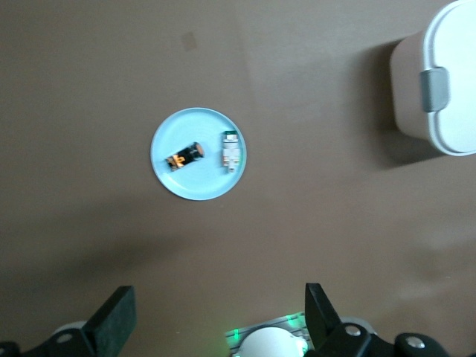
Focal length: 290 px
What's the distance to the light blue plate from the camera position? Approximately 59.8 cm.
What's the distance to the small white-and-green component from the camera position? Approximately 55.9 cm.
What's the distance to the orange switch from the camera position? Approximately 55.5 cm.
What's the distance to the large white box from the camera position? Approximately 44.5 cm.
